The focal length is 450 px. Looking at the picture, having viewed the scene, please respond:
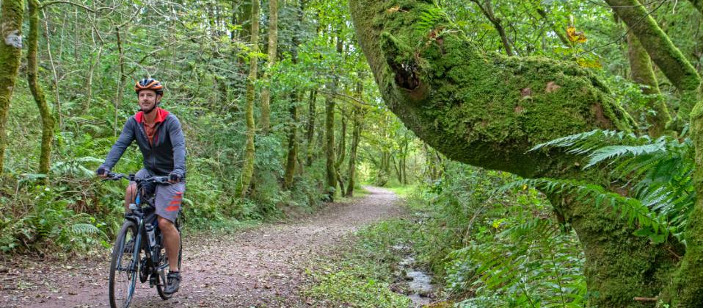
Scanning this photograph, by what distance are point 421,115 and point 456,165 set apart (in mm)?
6544

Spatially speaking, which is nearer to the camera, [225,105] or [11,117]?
[11,117]

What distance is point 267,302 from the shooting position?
5496 mm

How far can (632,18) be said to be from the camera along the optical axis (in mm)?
6944

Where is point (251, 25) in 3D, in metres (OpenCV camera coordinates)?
(-3.46, -4.44, 15.65)

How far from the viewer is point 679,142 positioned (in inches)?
84.0

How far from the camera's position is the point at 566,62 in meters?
2.68

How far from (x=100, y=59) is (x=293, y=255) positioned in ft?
21.2

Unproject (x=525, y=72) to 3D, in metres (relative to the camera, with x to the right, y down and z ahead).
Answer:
(1.02, -0.48, 2.64)

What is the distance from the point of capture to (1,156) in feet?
18.6

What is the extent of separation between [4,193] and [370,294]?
18.0ft

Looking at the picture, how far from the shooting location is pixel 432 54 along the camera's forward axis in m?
2.68

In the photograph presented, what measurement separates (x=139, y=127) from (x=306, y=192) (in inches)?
590

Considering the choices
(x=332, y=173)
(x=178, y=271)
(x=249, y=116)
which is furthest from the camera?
(x=332, y=173)

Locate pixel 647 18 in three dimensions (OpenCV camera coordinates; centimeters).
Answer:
(454, -208, 686)

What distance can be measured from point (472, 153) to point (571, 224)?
2.20ft

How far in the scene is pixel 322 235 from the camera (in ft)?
39.8

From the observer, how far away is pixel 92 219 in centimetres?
724

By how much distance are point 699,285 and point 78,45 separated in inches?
477

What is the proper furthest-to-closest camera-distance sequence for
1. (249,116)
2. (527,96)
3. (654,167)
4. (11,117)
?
1. (249,116)
2. (11,117)
3. (527,96)
4. (654,167)

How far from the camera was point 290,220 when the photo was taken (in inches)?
627

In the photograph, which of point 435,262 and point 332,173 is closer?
point 435,262

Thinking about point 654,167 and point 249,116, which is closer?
point 654,167
